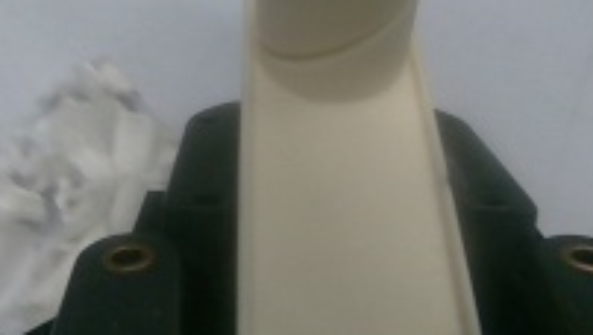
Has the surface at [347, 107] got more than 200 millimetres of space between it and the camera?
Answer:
Nope.
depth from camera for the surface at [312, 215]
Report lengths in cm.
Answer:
8.2 centimetres.
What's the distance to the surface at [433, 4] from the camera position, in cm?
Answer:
26.0 centimetres.
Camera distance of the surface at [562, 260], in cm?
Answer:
7.2 centimetres.
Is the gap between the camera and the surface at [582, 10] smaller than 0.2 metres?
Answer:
Nope.
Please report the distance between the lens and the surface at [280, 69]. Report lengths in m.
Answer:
0.097 metres.
